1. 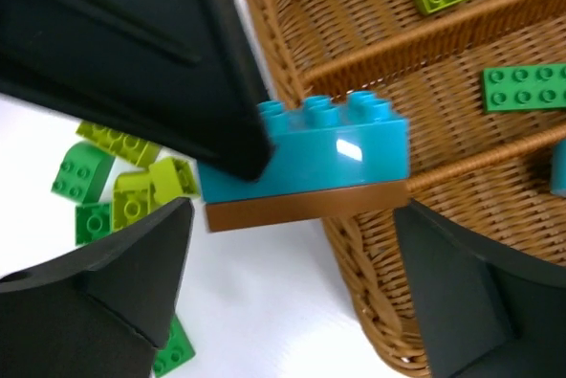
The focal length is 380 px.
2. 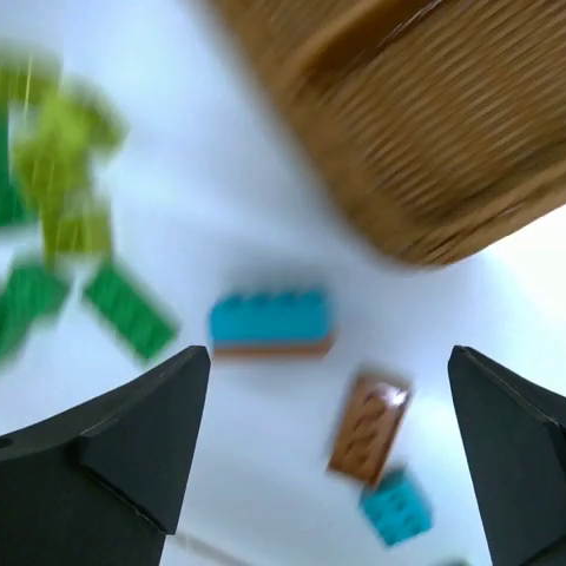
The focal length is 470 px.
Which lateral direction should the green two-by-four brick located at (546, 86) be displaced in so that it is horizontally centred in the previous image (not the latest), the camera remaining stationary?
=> left
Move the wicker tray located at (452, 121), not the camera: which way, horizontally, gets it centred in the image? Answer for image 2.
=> left
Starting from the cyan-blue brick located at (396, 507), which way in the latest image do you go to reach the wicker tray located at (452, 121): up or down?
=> up
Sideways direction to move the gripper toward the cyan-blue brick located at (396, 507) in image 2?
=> right
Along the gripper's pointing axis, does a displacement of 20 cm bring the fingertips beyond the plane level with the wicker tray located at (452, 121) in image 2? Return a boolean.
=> true
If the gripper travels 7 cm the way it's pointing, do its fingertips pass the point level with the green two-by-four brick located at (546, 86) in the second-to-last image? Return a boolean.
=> false
